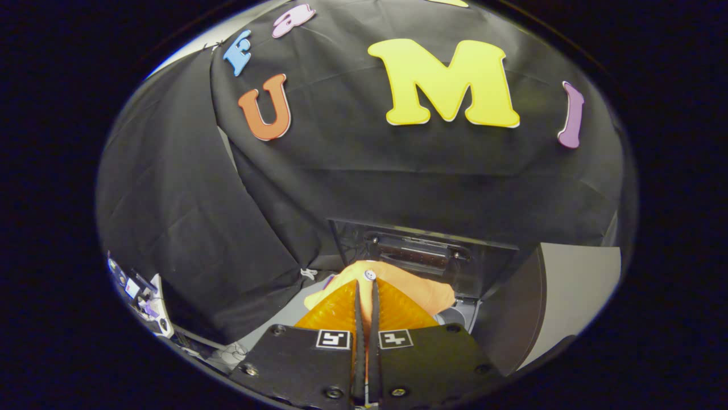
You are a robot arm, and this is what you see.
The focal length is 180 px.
Which is closer: the spot at column 518, row 152, the spot at column 249, row 136? the spot at column 518, row 152
Along the viewing direction, how far away is the spot at column 230, row 128? No need to be exact. 59 cm
Of the two, the spot at column 283, row 167 and the spot at column 474, row 282, which one is farther back? the spot at column 283, row 167
the spot at column 274, row 294 or the spot at column 282, row 160 nearer to camera the spot at column 282, row 160
Could you work out the distance between the spot at column 249, row 136 and the spot at column 474, row 282? No need to be exact. 97 cm
